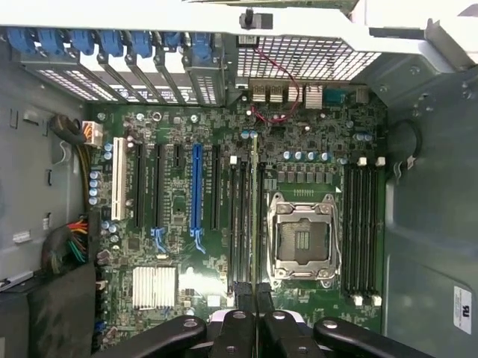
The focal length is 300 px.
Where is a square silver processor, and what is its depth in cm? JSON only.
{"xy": [302, 240], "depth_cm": 31.7}
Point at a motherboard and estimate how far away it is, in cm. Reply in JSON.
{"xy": [213, 198], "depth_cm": 31.7}
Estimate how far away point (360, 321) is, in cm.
32.1
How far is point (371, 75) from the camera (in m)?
0.26
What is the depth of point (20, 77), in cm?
21.8
